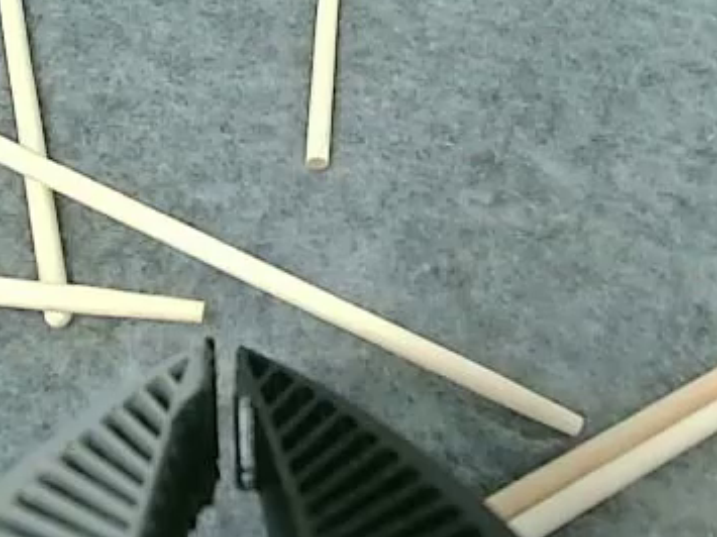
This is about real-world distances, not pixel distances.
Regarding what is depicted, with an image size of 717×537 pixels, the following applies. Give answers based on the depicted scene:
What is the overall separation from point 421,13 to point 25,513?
18.6 centimetres

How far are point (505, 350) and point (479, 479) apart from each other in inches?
1.17

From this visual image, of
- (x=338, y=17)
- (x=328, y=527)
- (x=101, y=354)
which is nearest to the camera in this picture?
(x=328, y=527)

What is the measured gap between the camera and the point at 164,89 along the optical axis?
0.721ft

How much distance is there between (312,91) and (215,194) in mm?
39

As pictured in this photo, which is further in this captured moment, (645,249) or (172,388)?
(645,249)

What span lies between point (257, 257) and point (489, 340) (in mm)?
55

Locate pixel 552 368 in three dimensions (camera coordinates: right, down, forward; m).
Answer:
(0.043, 0.022, 0.205)

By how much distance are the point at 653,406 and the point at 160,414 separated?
128 millimetres

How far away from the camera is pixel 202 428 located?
0.12 m

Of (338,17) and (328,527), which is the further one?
(338,17)

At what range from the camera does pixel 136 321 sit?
0.19m

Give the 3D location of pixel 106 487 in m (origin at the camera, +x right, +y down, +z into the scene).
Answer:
(-0.028, 0.024, 0.100)

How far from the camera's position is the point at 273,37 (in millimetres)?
233

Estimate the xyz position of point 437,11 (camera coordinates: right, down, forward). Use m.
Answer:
(0.022, -0.071, 0.248)

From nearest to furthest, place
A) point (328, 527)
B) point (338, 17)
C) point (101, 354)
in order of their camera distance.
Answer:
point (328, 527)
point (101, 354)
point (338, 17)

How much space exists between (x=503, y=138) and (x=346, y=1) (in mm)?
57

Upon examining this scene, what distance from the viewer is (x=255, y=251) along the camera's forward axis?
8.01 inches

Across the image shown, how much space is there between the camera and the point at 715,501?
0.20m

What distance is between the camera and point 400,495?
0.10 m

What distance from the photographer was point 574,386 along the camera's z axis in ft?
0.67

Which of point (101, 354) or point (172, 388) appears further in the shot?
point (101, 354)

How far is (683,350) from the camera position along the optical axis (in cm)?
21.4
